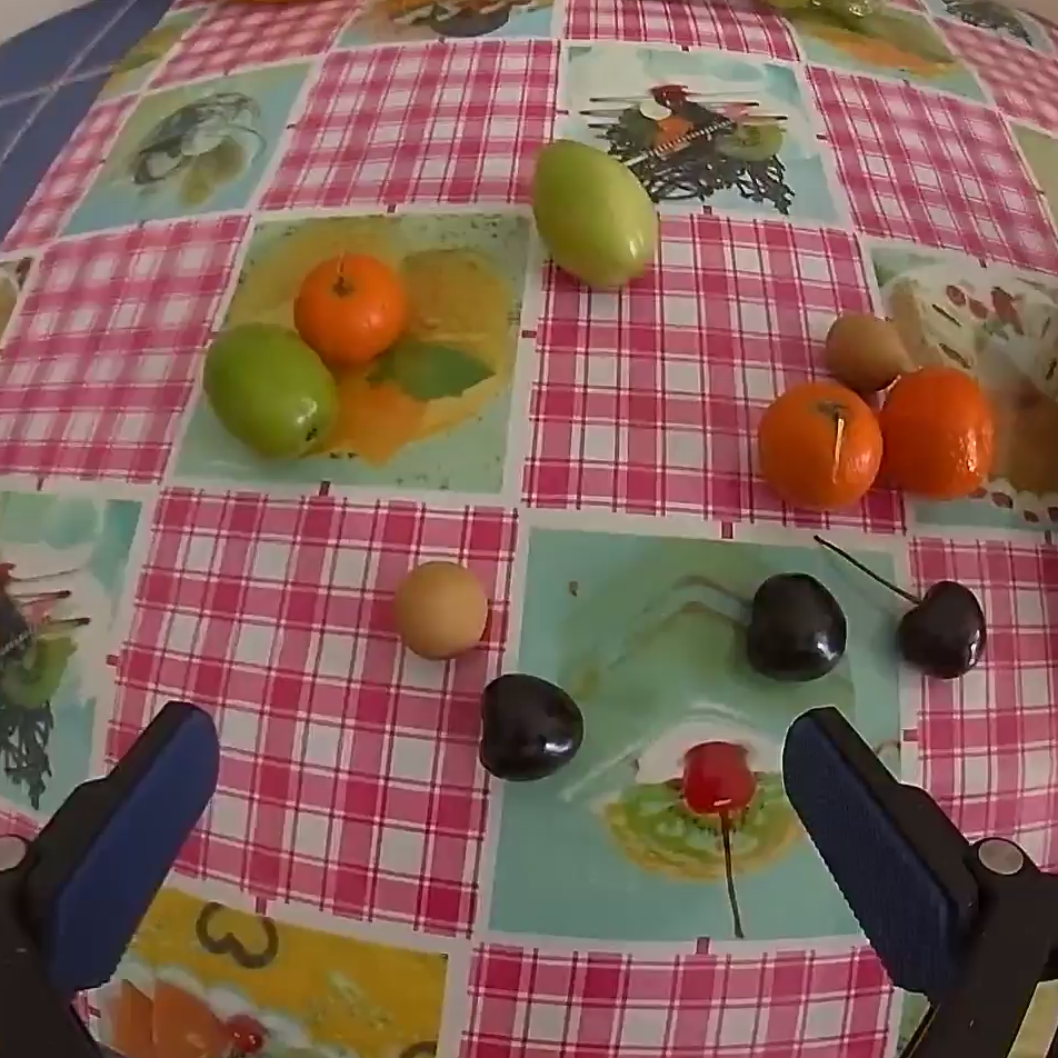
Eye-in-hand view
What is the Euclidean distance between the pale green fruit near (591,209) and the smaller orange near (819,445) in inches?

4.1

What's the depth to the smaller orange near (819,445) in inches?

6.6

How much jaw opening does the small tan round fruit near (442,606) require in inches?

1.0

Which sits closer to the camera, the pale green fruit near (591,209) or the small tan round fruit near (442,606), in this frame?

small tan round fruit

